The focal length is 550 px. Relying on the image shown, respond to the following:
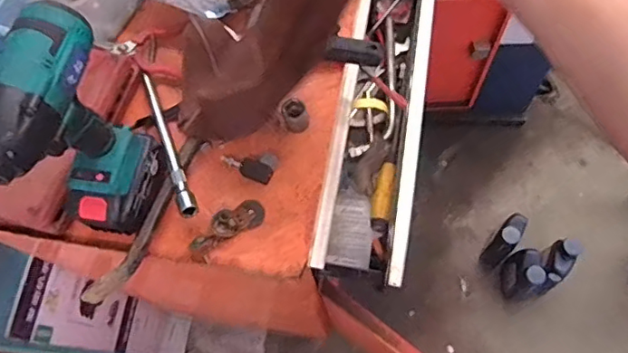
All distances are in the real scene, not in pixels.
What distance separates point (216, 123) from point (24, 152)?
268 millimetres

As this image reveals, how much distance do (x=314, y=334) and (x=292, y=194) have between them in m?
0.919

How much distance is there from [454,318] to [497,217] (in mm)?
337

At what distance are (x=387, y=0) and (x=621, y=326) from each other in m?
1.100

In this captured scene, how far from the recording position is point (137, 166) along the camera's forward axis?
2.081 feet

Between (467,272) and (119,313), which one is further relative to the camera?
(467,272)

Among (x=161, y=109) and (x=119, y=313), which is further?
(x=119, y=313)

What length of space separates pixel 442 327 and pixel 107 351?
84.2cm

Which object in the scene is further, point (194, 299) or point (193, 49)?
point (194, 299)

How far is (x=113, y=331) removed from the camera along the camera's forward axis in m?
1.161

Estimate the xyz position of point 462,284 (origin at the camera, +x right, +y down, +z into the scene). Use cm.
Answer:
(41.6, 29.8, 150.4)

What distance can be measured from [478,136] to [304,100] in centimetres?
105.5

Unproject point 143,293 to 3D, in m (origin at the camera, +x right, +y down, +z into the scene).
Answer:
(-0.443, 0.306, 1.477)

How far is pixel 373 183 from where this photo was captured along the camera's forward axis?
0.875m

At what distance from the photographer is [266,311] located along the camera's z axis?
1538 mm

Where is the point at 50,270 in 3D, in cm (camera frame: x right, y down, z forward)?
(-42.0, 14.9, 90.8)

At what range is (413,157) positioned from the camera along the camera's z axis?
2.748 feet

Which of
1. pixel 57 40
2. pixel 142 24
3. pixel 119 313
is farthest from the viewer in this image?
pixel 119 313

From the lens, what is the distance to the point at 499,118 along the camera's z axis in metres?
1.593

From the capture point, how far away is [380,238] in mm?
861

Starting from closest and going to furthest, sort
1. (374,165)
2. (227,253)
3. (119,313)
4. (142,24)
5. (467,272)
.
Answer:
(227,253)
(142,24)
(374,165)
(119,313)
(467,272)

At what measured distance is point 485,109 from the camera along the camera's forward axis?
1597 millimetres

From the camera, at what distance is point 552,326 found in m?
1.477
